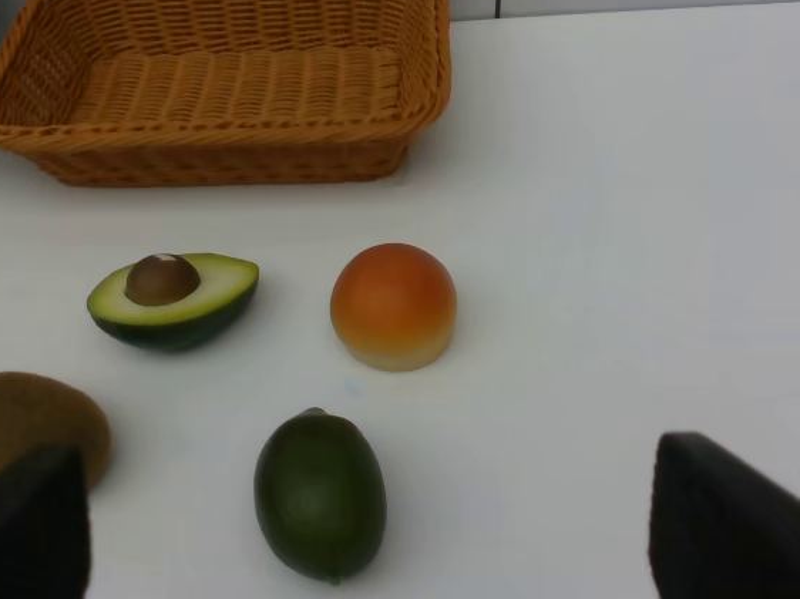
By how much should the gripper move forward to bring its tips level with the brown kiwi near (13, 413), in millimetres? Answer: 246 millimetres forward.
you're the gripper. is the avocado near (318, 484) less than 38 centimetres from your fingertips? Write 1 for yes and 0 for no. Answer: 1
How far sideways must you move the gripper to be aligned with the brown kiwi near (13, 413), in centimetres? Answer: Around 14.8 centimetres left.
